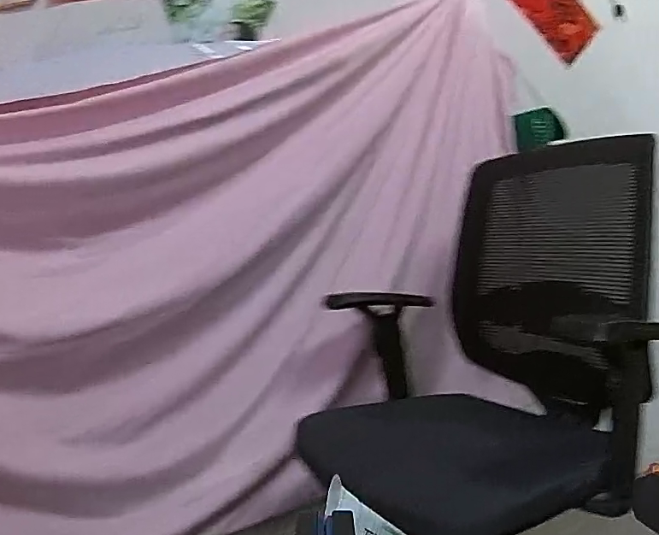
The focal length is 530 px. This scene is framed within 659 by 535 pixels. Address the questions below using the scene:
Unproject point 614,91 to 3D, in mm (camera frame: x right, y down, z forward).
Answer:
(945, -654, 1533)

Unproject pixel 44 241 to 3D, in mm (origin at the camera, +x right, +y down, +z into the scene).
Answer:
(-532, -74, 888)

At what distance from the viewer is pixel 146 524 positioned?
0.880 meters

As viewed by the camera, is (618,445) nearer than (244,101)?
Yes

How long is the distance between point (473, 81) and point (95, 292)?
99.2 cm

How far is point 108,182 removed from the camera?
0.925 metres

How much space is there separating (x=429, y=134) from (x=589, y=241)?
1.639 ft

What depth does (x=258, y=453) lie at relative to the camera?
3.191 ft

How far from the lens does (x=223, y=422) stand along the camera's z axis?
970 millimetres

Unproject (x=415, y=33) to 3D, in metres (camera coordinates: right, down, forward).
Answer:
(0.211, -0.595, 1.212)

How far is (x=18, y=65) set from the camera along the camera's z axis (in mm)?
916

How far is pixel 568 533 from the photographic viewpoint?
4.028ft

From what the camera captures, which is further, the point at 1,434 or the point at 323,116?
the point at 323,116

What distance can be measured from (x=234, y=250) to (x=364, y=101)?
0.456 meters

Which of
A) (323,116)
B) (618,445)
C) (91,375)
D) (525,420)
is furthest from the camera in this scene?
(323,116)

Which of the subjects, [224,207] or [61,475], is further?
[224,207]

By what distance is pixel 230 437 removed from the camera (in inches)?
38.18

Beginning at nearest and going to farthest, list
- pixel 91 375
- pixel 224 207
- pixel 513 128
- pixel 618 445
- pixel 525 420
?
1. pixel 618 445
2. pixel 525 420
3. pixel 91 375
4. pixel 224 207
5. pixel 513 128

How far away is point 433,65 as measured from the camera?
1.211m

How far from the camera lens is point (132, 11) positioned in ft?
3.309

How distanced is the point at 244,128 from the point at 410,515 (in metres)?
0.797

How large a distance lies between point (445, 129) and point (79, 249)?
83.5 centimetres

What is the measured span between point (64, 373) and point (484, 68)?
1.187 metres
